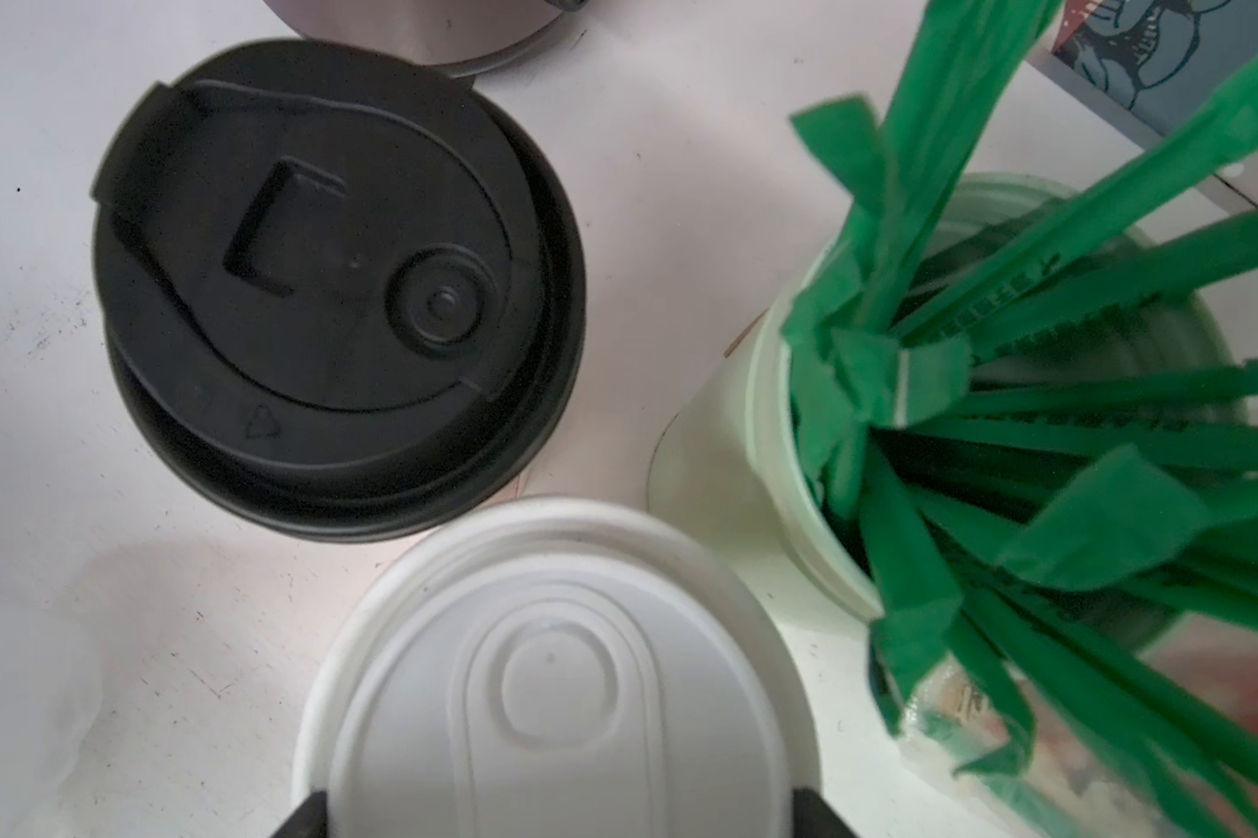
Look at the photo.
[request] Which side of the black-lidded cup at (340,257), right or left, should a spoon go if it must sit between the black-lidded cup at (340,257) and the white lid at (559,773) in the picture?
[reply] right
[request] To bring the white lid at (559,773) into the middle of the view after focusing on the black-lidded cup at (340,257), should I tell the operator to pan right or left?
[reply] right
